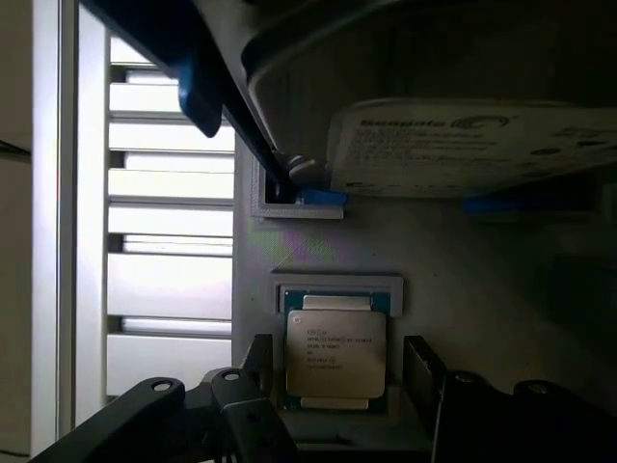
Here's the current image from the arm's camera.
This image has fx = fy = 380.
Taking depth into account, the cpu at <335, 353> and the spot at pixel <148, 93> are 0.14 m apart.
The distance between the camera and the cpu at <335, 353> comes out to 0.16 m.
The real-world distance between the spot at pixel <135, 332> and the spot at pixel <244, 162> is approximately 0.10 m.
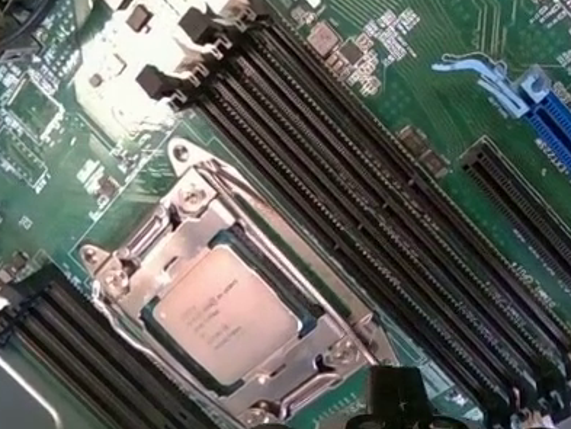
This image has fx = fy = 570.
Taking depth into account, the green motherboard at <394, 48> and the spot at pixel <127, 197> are 0.10 m apart.
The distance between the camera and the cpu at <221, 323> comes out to 0.19 m.
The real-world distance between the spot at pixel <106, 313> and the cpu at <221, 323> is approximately 0.05 m.
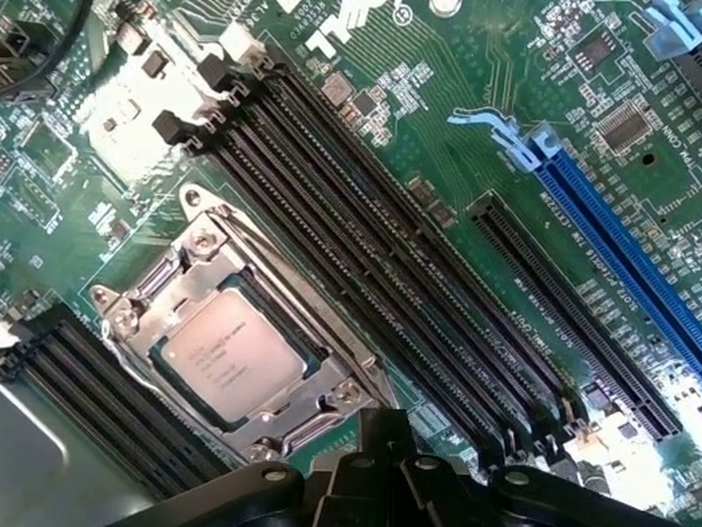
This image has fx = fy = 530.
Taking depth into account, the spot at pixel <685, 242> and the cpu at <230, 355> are 0.14 m apart.
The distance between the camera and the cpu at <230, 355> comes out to 0.18 m.
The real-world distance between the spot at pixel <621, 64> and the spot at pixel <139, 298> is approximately 0.16 m.
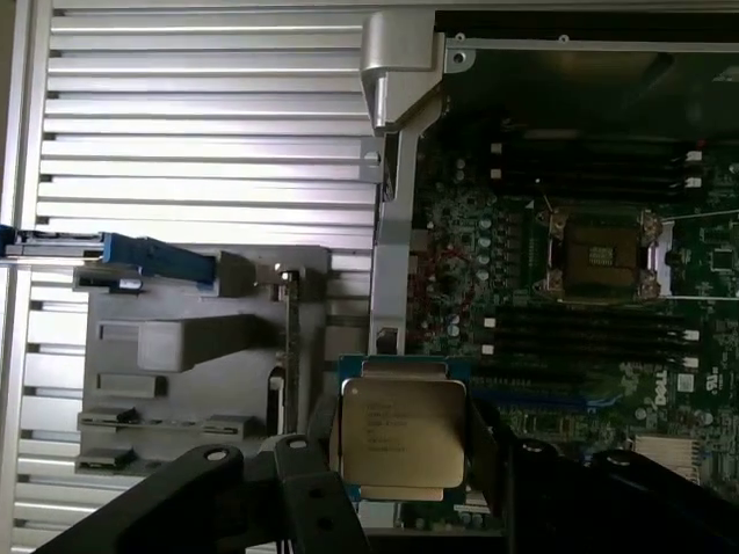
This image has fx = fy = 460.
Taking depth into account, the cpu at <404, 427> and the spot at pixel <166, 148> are 0.37 m apart.
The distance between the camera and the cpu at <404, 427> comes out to 0.14 m.
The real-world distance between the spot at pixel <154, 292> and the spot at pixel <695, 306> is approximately 0.45 m.
